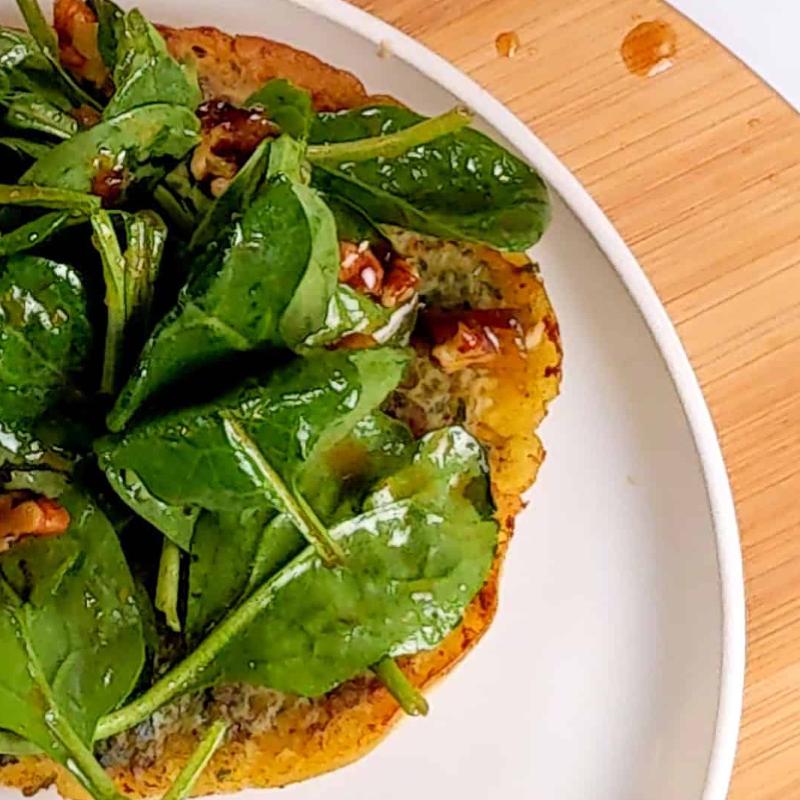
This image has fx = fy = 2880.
I'd like the distance from the camera to the spinach stem @ [205, 649]. (Unit: inches) ~17.7 inches.
depth of the baby spinach leaf @ [349, 598]
(Unit: inches) ~17.9 inches.
Give me the range from the camera to the surface at [234, 540]. (Unit: inches) ~18.0 inches.
